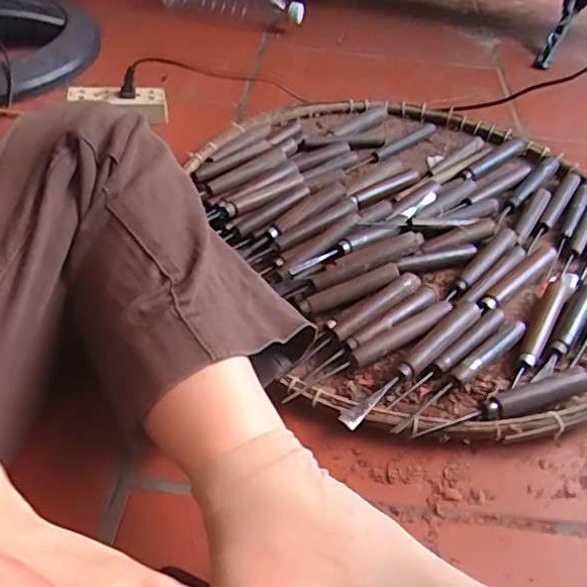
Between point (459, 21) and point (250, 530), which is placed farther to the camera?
point (459, 21)

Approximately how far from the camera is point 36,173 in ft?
1.353

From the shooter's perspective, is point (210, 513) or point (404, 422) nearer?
point (210, 513)

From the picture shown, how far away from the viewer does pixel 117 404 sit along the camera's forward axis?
388 mm

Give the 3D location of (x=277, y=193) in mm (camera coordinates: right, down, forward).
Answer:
(-18, -111, 644)

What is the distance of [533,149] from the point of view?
782mm

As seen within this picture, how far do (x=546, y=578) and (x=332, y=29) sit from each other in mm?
917

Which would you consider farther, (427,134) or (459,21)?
(459,21)

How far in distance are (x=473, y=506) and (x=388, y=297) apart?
0.641 ft

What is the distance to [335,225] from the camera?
23.18 inches

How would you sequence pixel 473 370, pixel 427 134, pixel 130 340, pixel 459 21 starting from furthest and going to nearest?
pixel 459 21 > pixel 427 134 > pixel 473 370 > pixel 130 340

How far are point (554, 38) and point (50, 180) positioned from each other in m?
0.966

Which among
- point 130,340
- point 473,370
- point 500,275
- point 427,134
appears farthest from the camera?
point 427,134

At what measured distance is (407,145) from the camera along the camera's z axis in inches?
31.09

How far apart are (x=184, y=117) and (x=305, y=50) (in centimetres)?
24.6

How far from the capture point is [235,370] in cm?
37.0

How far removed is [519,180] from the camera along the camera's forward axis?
2.410ft

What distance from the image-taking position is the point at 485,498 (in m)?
0.436

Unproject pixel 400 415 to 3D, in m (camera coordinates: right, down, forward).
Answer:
(0.085, 0.097, 0.453)

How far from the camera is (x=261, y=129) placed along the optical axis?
0.763 m

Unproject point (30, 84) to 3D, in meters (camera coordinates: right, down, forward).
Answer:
(-0.375, -0.298, 0.837)

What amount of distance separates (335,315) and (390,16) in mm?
876

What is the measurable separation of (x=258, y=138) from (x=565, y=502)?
534 mm
